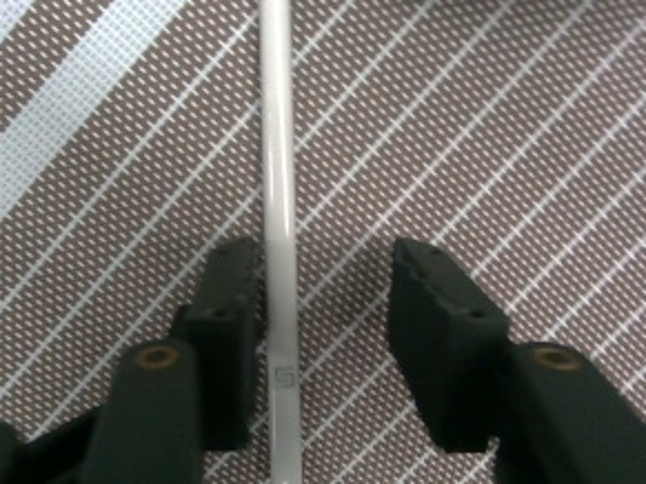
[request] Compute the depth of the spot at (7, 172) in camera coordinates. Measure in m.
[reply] 0.099
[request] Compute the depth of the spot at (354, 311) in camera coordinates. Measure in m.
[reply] 0.116
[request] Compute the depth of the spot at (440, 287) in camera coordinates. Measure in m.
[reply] 0.077
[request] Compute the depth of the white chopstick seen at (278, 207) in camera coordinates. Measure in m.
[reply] 0.107
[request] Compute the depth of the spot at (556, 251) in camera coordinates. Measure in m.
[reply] 0.120
